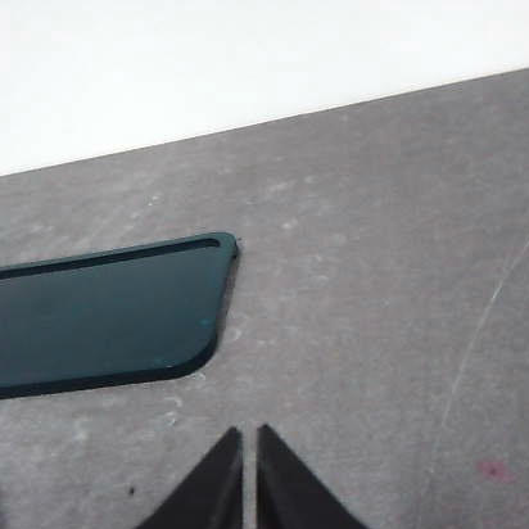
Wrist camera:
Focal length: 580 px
Q1. Which way is the black tray at <45, 320> from the fingertips, left or right, and how far, in inches? Tell me briefly.
A1. That's 5.7 inches left.

Q2. The black tray at <45, 320>: how far in front of the fingers, along the direction the hand points, in inches? Tell me briefly.
A2. Estimated 11.0 inches.

